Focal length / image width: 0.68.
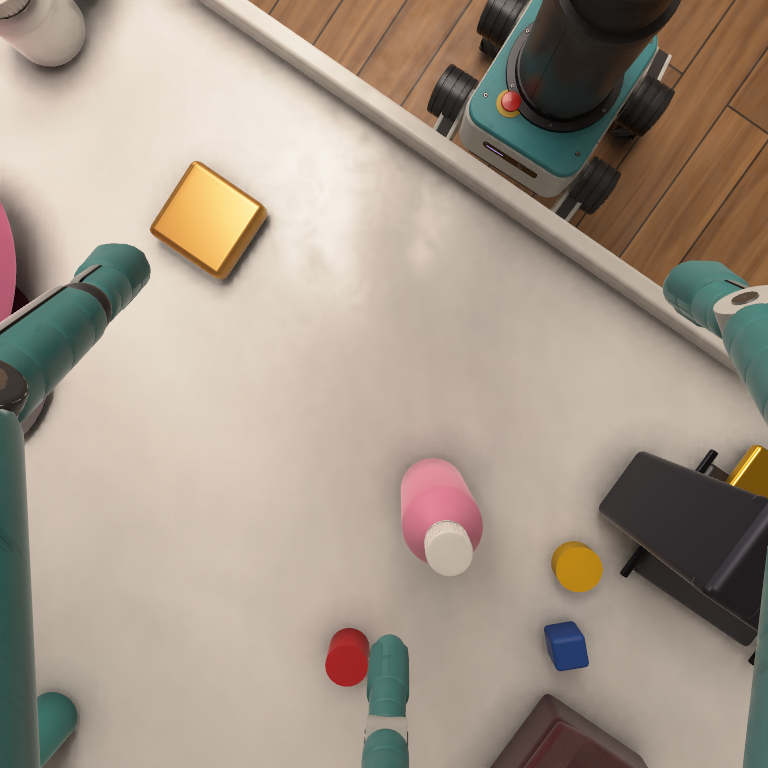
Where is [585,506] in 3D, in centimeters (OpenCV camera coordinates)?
(21.5, 13.1, 56.9)

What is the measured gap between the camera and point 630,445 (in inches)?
22.23

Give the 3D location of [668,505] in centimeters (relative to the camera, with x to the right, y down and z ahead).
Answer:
(24.1, 10.3, 45.3)

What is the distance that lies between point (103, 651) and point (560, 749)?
49.3 centimetres

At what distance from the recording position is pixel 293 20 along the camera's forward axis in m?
1.299

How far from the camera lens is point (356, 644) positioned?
55.4 cm

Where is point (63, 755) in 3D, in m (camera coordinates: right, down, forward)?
(-0.359, 0.416, 0.599)

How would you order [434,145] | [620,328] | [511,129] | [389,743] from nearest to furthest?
[389,743]
[434,145]
[620,328]
[511,129]

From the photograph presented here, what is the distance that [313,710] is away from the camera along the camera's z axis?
23.18 inches

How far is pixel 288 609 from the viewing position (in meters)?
0.583

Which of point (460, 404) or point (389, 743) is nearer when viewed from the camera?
point (389, 743)

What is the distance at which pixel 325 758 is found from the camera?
59.1 centimetres

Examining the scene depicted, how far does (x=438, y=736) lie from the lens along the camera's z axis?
1.925 ft

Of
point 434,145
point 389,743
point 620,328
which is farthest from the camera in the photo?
point 620,328

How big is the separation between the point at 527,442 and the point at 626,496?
107 millimetres

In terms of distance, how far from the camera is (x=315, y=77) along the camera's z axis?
540mm

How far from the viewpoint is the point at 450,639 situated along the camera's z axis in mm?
581

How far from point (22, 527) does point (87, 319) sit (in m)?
0.060

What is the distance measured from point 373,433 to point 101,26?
20.10 inches

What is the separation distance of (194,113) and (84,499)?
42.9cm

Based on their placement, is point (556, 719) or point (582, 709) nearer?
point (556, 719)

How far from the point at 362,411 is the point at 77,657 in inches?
16.52

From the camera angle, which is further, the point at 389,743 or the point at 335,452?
the point at 335,452
